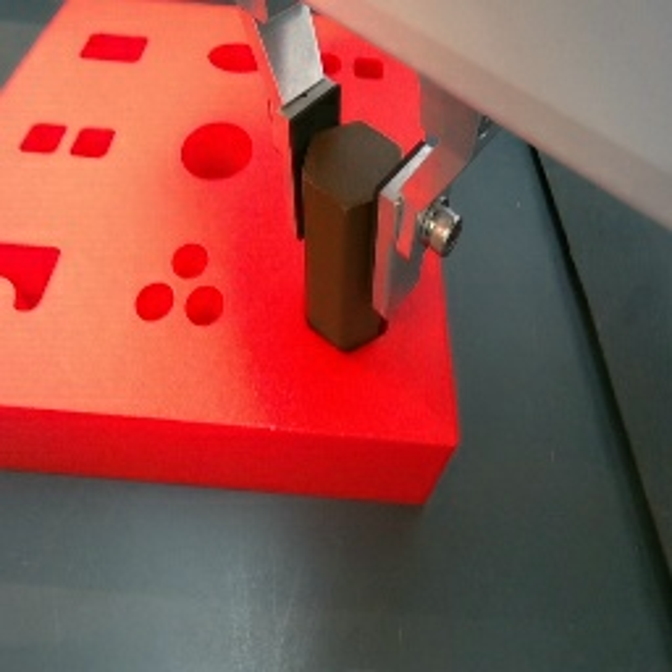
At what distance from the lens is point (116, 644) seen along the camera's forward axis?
153mm

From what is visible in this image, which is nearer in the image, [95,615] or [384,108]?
[95,615]

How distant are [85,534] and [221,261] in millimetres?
102

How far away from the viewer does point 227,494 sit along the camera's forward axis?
179 millimetres

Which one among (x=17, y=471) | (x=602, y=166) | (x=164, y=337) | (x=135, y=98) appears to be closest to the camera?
(x=602, y=166)

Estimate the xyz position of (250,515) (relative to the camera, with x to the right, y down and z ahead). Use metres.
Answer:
(-0.033, 0.058, 0.176)

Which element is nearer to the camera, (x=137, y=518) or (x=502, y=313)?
(x=137, y=518)

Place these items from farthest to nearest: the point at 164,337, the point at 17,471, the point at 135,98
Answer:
1. the point at 135,98
2. the point at 17,471
3. the point at 164,337

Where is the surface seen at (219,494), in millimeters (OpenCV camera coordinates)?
(-48, 52, 179)

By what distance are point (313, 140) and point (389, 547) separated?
12.6cm

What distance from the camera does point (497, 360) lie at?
218 mm

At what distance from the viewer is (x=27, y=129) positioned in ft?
0.669

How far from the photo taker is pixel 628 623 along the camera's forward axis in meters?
0.165

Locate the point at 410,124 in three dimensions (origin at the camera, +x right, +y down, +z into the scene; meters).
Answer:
(0.045, -0.086, 0.222)

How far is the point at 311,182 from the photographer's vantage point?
12.6cm

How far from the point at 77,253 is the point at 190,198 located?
5.0 centimetres

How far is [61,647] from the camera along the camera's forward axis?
0.496 feet

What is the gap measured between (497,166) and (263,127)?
0.173m

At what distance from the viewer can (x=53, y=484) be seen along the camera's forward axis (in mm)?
177

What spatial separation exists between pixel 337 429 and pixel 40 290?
14.6cm

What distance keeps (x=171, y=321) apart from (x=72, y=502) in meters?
0.078

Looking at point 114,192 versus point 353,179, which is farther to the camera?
point 114,192

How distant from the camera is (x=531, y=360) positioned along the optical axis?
0.219 m
